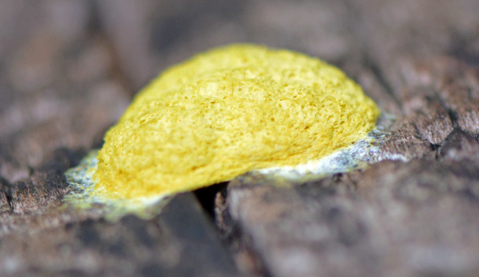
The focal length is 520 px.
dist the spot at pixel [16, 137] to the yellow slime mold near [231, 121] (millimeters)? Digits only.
45

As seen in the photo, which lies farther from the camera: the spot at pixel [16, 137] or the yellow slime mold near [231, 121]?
spot at pixel [16, 137]

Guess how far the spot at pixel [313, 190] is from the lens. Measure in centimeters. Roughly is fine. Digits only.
7

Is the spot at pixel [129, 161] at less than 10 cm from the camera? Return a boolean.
true

